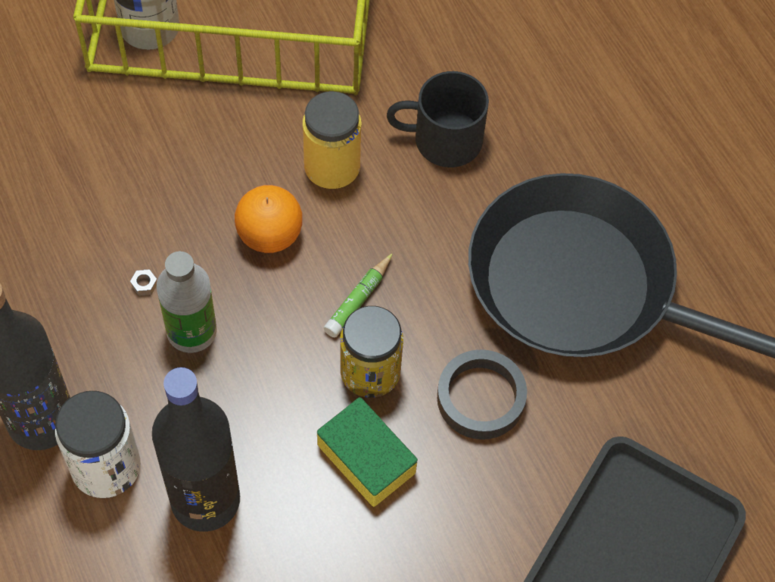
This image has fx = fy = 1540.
In this image, the depth of the jar at (98, 444) is roughly 1.55 meters.
Relative to the camera, the sponge at (366, 452) sits at a depth of 1.65 meters.
The spot at (550, 571) is at a depth of 1.63 meters.
The distance from the camera to the nut at (141, 276) is 1.78 meters.
The estimated depth of the spot at (543, 201) from the camera is 1.83 meters.
From the lens, the spot at (243, 29) is about 1.83 meters away.
The spot at (569, 525) is at a depth of 1.66 meters.
The depth of the spot at (147, 270) is 1.78 meters.
